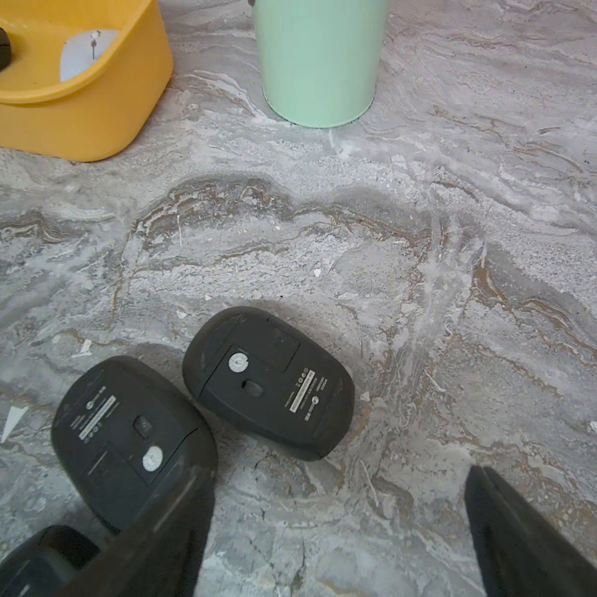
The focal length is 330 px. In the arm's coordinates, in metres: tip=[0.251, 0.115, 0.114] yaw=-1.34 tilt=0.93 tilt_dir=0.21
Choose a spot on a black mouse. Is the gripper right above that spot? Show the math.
Black mouse: pixel (126, 430)
Spot straight below the gripper: (338, 478)
Gap right in the image ≈ -0.107 m
Gap up in the image ≈ 0.020 m
Image right, in the arm's axes = (cos(yaw), sin(yaw)) = (cos(-1.34), sin(-1.34)) = (0.229, -0.973)
Image up, in the arm's axes = (-sin(yaw), cos(yaw)) = (0.973, 0.229)
Move = gap right * image right + gap up * image up = -0.107 * (0.229, -0.973) + 0.020 * (0.973, 0.229) = (-0.005, 0.109) m
Goal = tip + move = (0.251, 0.115) + (-0.005, 0.109) = (0.246, 0.224) m
Length of the move = sqrt((-0.005)^2 + 0.109^2) = 0.109 m
Lined up (within 0.02 m)? 0.109 >= 0.02, so no
